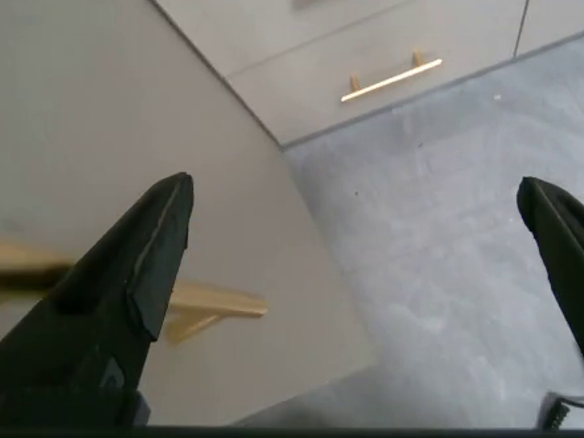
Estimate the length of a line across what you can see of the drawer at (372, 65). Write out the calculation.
True size ≈ 36.5 cm
Endpoints: (256, 114), (523, 3)
Size in the image = √((523 − 256)² + (114 − 3)²) = 289 px
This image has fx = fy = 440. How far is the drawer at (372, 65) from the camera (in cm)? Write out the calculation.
Distance = focal length × true size ÷ size in the image = 440 × 36.5 ÷ 289 = 55.6 cm
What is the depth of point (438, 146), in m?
0.799
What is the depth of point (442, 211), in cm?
76.5
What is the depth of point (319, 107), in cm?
61.9
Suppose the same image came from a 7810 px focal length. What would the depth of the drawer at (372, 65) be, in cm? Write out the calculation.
Distance = focal length × true size ÷ size in the image = 7810 × 36.5 ÷ 289 = 986.4 cm
